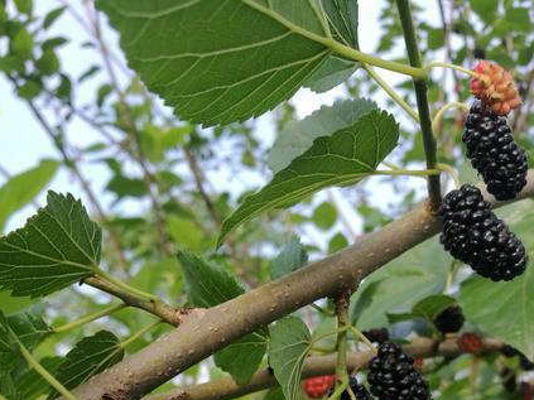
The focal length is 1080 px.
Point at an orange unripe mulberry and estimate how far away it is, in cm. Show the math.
Pixel: (495, 87)
Opposite edges: (477, 63), (510, 110)
Span in pixels = √((510 − 477)² + (110 − 63)²) = 57 px
Physical span ≈ 1.4 cm
Depth = focal length × physical span / span in pixels = 1080 × 1.4 / 57 = 26.5 cm
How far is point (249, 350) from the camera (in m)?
0.268
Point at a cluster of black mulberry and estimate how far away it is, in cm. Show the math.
Pixel: (498, 176)
Opposite edges: (485, 276), (495, 64)
Span in pixels = √((495 − 485)² + (276 − 64)²) = 212 px
Physical span ≈ 4.9 cm
Depth = focal length × physical span / span in pixels = 1080 × 4.9 / 212 = 25.0 cm
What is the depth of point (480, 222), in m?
0.242
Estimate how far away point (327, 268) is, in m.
0.244
